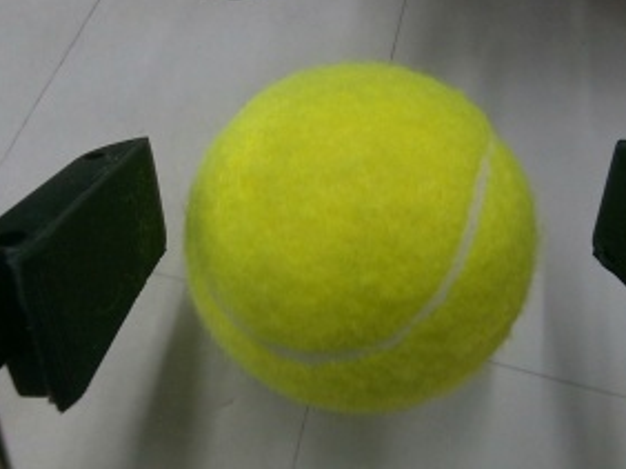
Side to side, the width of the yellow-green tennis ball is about 6.0 cm.
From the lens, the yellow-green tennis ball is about 6.8 cm away.
